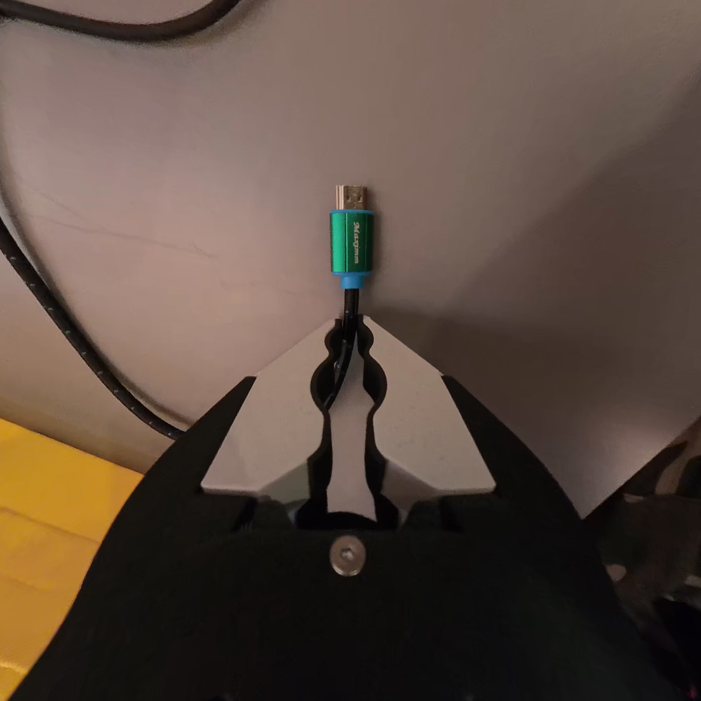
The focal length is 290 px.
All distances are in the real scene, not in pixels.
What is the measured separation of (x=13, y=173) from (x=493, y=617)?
0.800 ft

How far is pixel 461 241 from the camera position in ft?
0.440

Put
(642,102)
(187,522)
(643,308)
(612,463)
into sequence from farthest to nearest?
(612,463) → (643,308) → (642,102) → (187,522)

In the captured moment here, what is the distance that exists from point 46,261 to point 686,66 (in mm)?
294

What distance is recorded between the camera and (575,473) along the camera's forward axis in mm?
178

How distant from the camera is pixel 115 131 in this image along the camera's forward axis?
131mm

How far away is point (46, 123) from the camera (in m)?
0.132

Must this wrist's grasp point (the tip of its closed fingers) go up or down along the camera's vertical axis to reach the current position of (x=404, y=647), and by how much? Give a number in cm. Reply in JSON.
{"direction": "down", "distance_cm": 5.6}

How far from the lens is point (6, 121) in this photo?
0.134 m

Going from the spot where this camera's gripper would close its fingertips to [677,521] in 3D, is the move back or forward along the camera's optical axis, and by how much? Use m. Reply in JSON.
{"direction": "forward", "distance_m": 0.024}

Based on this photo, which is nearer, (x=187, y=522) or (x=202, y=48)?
(x=187, y=522)

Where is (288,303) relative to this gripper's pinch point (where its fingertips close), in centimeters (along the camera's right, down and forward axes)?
(-3.3, -0.9, 0.3)

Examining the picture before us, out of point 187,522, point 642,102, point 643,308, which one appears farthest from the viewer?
point 643,308

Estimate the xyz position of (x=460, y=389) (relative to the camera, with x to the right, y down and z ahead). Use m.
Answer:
(0.033, 0.012, 0.089)

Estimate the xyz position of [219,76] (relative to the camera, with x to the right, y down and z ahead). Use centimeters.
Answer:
(-5.3, -11.1, 11.9)

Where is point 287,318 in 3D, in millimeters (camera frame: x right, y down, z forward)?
(-34, -17, 158)

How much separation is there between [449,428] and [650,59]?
0.149 meters

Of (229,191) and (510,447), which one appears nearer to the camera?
(510,447)

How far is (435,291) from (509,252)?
1.42 inches

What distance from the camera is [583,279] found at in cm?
13.5

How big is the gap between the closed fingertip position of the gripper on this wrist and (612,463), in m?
0.175

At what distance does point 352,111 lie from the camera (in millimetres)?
119

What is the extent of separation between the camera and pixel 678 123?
0.110m

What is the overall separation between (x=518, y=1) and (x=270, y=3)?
0.290 feet

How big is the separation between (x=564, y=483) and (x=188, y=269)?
251 millimetres

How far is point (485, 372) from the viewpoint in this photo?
0.159 meters
